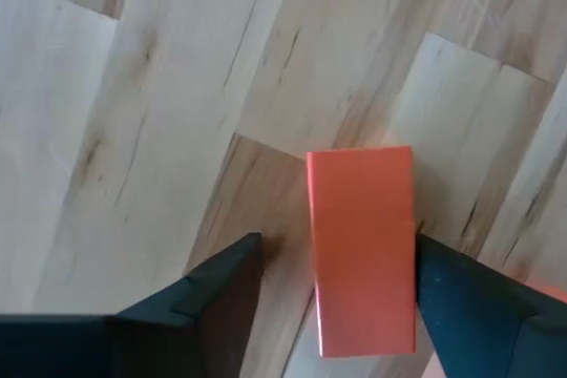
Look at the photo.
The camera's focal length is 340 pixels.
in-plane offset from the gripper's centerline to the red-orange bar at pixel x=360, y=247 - right: 0 cm and up: 1 cm
